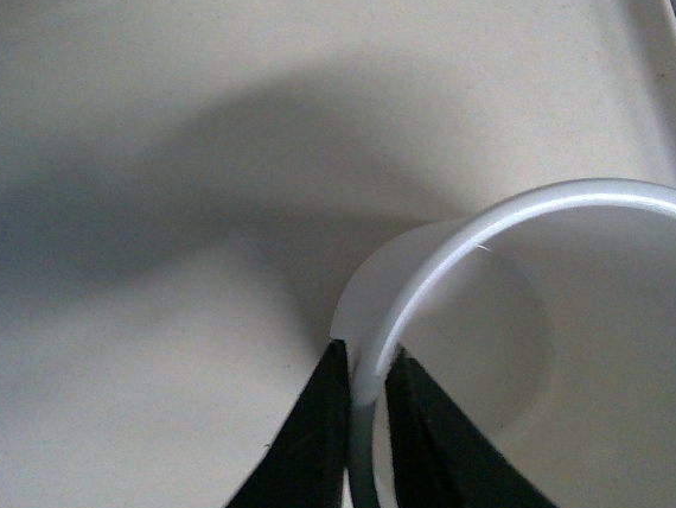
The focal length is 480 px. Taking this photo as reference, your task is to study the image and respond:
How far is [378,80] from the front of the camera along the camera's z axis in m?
0.16

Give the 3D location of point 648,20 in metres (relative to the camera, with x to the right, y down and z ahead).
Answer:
(0.109, -0.082, 0.169)

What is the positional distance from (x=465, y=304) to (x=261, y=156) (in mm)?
86

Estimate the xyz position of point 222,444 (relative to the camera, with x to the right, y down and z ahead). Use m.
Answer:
(-0.038, 0.063, 0.154)

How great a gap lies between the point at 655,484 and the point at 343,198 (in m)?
0.12

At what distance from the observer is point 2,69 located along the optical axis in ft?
0.48

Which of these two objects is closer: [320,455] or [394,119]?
[320,455]

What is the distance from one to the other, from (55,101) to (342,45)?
0.312 feet

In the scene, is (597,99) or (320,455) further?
(597,99)

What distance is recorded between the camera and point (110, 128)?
151mm

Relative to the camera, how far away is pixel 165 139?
6.00 inches

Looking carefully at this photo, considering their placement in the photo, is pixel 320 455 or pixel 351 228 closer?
pixel 320 455

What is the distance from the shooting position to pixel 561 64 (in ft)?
0.55

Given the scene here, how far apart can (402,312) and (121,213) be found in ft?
0.36

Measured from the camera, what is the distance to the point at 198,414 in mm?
153

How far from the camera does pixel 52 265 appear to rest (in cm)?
15.0

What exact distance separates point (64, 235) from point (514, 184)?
0.15 m

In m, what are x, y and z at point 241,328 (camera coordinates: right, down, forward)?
(-0.032, 0.024, 0.155)

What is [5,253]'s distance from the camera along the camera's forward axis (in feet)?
0.49

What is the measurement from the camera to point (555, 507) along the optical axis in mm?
60
